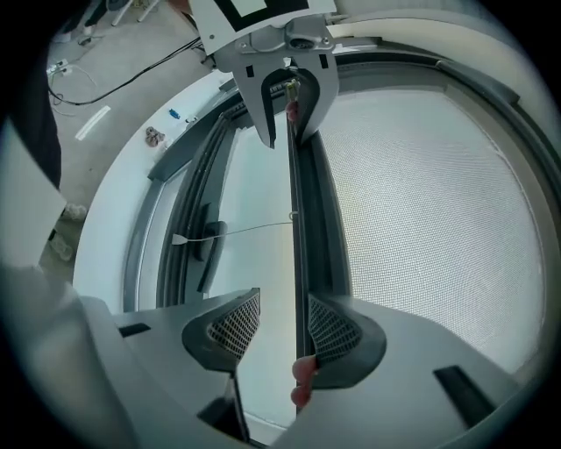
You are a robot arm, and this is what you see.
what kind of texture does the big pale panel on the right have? it has a fine mesh-like grid of tiny dots or holes.
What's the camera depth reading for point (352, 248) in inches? Close to 7 inches.
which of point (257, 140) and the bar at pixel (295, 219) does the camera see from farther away Point (257, 140), by depth.
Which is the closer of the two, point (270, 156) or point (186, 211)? Closer: point (186, 211)
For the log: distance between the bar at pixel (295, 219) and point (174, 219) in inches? roughly 10 inches
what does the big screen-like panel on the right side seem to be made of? it looks like a fine woven mesh, like an insect screen.
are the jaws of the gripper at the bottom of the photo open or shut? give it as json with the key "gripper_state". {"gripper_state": "open"}
